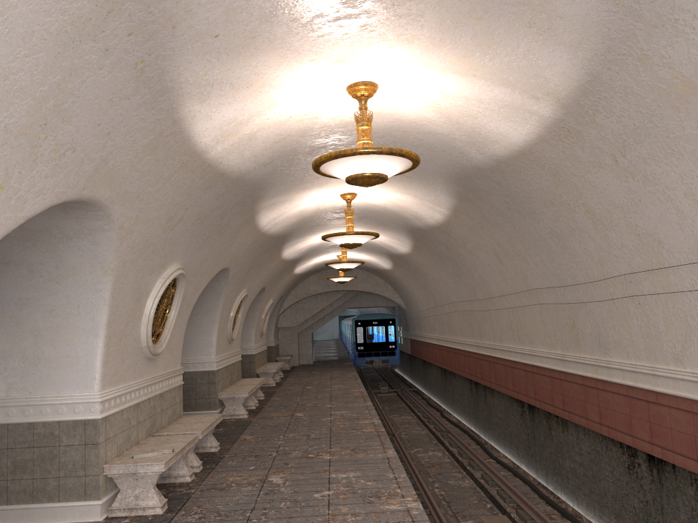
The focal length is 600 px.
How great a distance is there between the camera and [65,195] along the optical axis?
4.28 meters

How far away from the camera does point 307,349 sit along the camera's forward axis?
88.2 feet

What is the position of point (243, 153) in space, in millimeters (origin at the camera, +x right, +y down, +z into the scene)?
(-1143, -1165, 6518)

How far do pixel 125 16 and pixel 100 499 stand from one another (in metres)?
4.64

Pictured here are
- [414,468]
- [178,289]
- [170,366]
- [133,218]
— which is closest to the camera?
[133,218]

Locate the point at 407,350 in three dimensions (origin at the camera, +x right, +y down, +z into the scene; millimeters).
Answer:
(2570, 3922, 26653)

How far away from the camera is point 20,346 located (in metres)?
6.00

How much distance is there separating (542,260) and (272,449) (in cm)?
472

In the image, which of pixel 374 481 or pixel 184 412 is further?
pixel 184 412

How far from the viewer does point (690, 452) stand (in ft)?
18.3

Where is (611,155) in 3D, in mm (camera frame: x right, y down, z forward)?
(2266, -916, 5227)

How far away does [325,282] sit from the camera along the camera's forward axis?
24733 millimetres

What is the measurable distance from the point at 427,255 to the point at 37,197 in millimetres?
11080

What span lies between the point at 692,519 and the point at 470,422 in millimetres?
9500

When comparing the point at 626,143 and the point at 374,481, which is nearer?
the point at 626,143

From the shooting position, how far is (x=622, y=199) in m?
5.59

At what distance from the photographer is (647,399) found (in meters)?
6.31

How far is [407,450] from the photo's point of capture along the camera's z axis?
1307cm

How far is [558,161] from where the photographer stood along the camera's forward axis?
5.98 meters

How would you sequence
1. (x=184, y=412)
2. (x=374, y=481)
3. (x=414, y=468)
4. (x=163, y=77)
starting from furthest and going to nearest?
(x=184, y=412), (x=414, y=468), (x=374, y=481), (x=163, y=77)

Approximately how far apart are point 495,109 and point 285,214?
5.58 metres

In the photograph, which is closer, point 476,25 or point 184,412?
point 476,25

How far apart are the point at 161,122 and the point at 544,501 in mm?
7805
